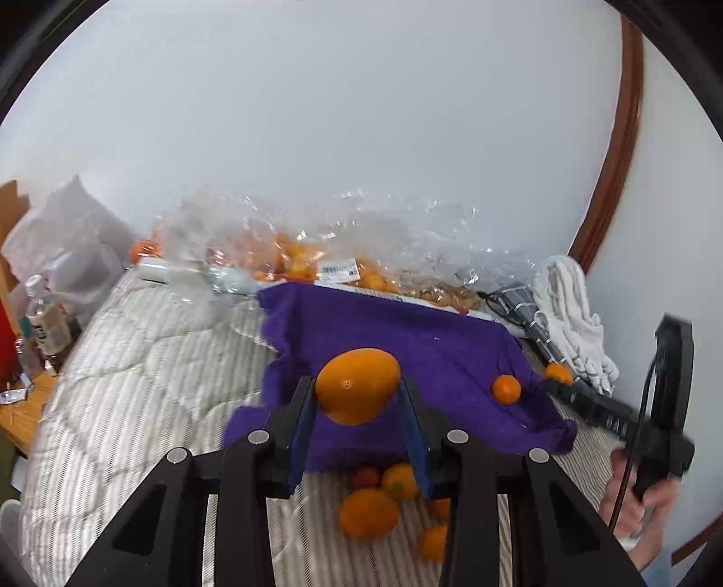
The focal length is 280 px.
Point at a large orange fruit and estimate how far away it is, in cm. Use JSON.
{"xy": [355, 386], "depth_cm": 10.8}
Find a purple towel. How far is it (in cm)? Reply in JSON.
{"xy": [453, 355], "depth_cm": 35.0}
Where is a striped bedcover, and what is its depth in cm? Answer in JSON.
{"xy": [157, 375], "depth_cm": 20.7}
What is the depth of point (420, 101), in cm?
34.9
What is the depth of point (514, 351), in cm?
35.8
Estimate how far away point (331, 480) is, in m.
0.189
